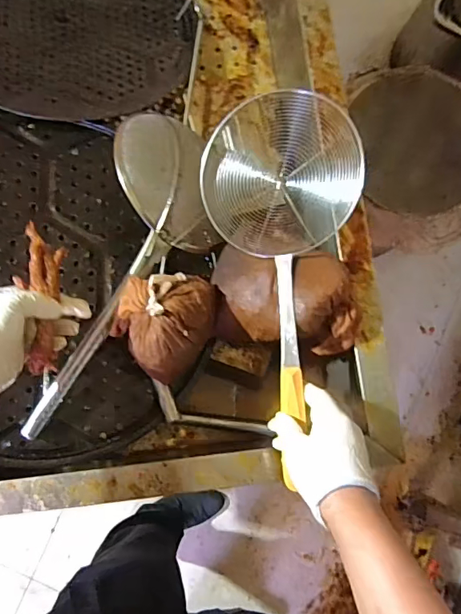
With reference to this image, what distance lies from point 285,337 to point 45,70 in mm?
503

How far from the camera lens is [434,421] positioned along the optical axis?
1.413 meters

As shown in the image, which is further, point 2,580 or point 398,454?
point 2,580

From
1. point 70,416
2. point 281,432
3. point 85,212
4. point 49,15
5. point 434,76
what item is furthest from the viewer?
point 434,76

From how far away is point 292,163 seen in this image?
1.962 feet

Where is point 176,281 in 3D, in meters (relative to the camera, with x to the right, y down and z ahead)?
(-0.063, -0.023, 0.538)

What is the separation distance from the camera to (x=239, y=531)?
1.261 meters

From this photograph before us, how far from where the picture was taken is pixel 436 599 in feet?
1.236

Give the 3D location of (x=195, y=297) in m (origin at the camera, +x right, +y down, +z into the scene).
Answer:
(-0.043, -0.006, 0.538)

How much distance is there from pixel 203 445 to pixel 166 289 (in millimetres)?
273

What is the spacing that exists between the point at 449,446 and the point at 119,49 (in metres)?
1.266

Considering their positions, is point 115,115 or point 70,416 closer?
point 70,416

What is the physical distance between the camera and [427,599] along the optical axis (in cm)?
37.4

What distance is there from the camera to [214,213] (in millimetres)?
578

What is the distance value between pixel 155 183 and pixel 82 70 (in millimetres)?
263

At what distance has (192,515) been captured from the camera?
123.4 cm

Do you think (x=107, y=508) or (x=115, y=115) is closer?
(x=115, y=115)

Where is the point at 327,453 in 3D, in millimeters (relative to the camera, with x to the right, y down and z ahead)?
(90, 144, 466)

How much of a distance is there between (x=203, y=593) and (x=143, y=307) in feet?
3.398

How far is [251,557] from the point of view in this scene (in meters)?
1.257

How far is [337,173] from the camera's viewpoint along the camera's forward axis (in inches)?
22.27

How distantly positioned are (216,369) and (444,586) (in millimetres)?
796

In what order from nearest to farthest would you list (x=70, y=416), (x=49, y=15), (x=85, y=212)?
(x=70, y=416), (x=85, y=212), (x=49, y=15)
